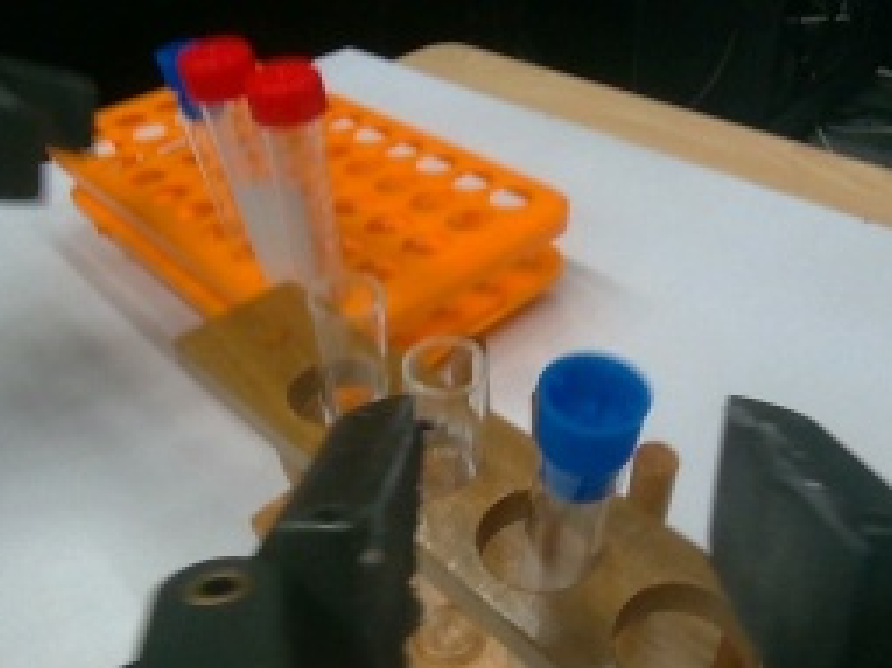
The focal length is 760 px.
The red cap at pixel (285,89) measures 2 centimeters across.
